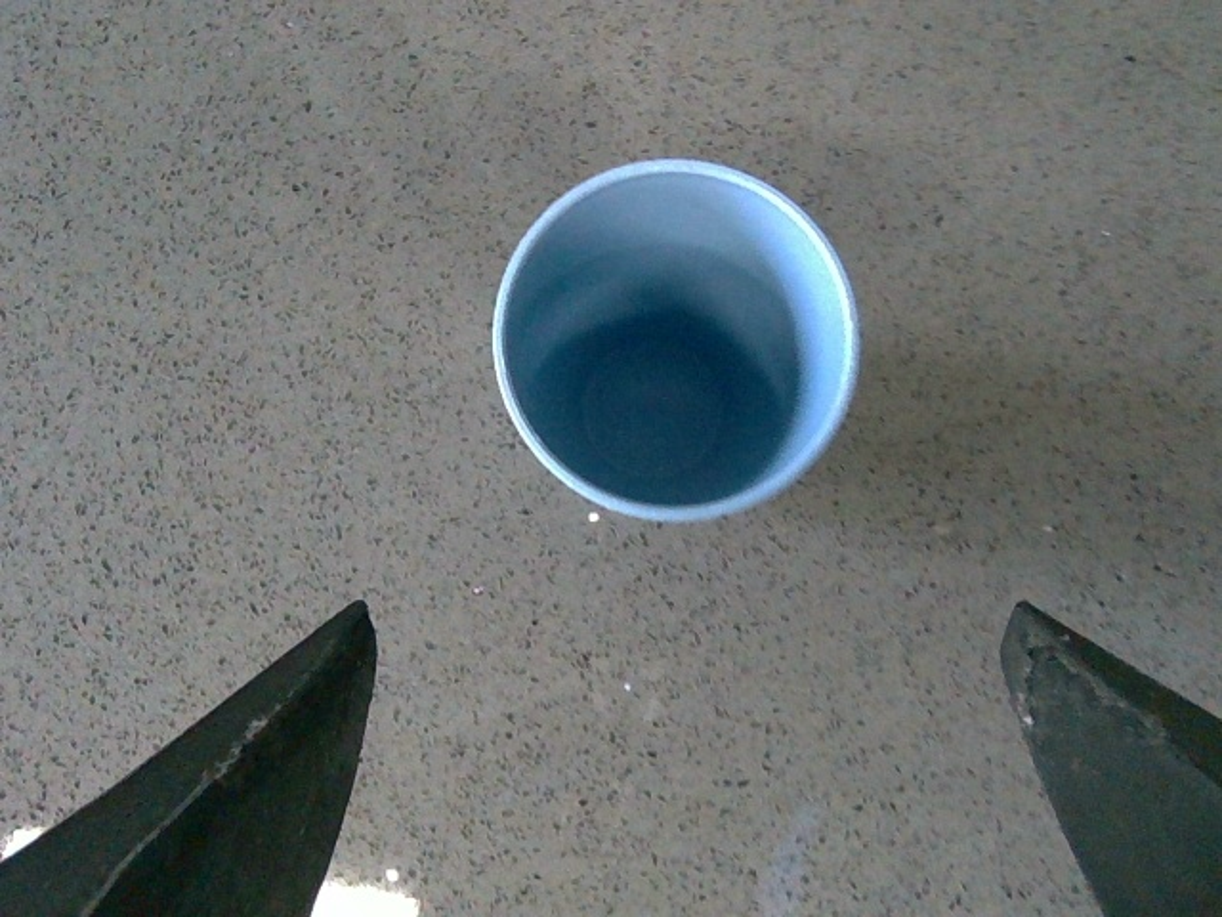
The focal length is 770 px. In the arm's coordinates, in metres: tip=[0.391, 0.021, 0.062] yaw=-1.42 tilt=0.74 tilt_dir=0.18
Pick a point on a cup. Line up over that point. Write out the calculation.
Cup: pixel (625, 400)
Going straight down, the gripper lands at: (635, 634)
Error right in the image: about -0.005 m
Error up in the image: about 0.080 m
Image right, in the arm's axes = (cos(yaw), sin(yaw)) = (cos(-1.42), sin(-1.42)) = (0.150, -0.989)
Image up, in the arm's axes = (-sin(yaw), cos(yaw)) = (0.989, 0.150)
Move = error right * image right + error up * image up = -0.005 * (0.150, -0.989) + 0.080 * (0.989, 0.150) = (0.078, 0.017) m
New position = tip + move = (0.391, 0.021) + (0.078, 0.017) = (0.469, 0.038) m
Distance to move = sqrt(0.078^2 + 0.017^2) = 0.080 m
Already lined up (within 0.02 m)? 0.080 >= 0.02, so no
